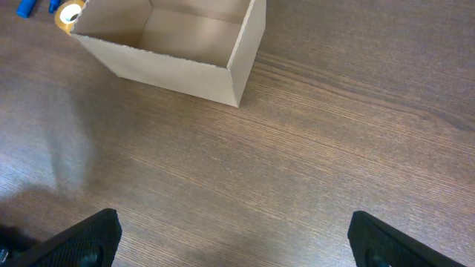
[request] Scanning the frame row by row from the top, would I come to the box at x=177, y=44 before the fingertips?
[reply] yes
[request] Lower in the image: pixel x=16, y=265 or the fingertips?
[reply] pixel x=16, y=265
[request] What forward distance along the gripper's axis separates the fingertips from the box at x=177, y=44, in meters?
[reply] approximately 0.320 m
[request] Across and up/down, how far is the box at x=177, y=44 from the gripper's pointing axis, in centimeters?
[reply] 9.2 cm to the left; 4.1 cm up
